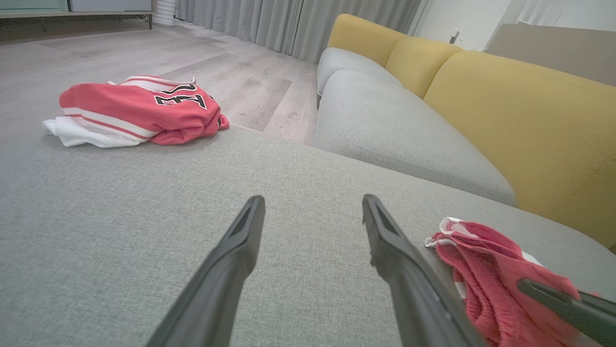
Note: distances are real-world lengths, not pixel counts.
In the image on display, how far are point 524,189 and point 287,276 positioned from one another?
0.844 metres

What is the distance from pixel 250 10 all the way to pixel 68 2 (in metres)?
2.175

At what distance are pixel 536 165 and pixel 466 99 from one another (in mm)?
551

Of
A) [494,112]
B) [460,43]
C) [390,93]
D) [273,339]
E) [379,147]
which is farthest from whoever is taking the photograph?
[460,43]

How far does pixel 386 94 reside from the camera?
1.091 m

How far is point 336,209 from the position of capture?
29.7 cm

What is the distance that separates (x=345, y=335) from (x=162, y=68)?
1.952 metres

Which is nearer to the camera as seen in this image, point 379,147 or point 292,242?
point 292,242

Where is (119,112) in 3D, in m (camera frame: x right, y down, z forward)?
(-0.221, -0.072, 0.291)

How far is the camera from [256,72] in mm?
2222

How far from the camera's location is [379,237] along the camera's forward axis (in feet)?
0.269

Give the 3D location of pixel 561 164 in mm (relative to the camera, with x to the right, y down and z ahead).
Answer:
(696, -27, 639)

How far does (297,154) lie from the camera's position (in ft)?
1.333

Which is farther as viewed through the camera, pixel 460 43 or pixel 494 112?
pixel 460 43

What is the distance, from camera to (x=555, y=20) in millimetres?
1415

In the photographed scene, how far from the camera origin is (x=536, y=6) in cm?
140.5

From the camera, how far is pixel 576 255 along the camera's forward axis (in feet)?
1.254

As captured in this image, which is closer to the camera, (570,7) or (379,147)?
(379,147)

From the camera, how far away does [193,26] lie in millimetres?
3235

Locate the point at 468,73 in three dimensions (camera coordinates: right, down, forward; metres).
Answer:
(0.787, -0.494, 1.195)

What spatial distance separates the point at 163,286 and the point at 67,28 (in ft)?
8.695

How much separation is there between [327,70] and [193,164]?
1.664 meters

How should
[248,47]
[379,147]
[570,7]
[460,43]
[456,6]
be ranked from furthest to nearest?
1. [248,47]
2. [456,6]
3. [460,43]
4. [570,7]
5. [379,147]
